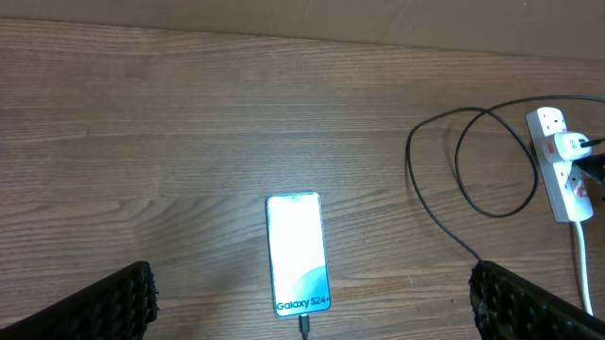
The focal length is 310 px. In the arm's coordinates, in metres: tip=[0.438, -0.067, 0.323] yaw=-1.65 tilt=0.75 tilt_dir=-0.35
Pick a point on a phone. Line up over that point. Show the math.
Phone: pixel (295, 223)
Going straight down, the gripper lands at: (240, 257)
Offset right in the image ≈ 0.071 m
Offset up in the image ≈ 0.047 m
Image right, in the arm's axes = (cos(yaw), sin(yaw)) = (cos(-1.65), sin(-1.65)) = (-0.079, -0.997)
Image up, in the arm's axes = (-sin(yaw), cos(yaw)) = (0.997, -0.079)
Move = offset right × image right + offset up × image up = 0.071 × (-0.079, -0.997) + 0.047 × (0.997, -0.079) = (0.041, -0.074) m
Target = tip + move = (0.438, -0.067) + (0.041, -0.074) = (0.479, -0.141) m
Length of the move = √(0.041² + (-0.074)²) = 0.085 m
Lined up already (within 0.02 m)? 0.085 ≥ 0.02, so no
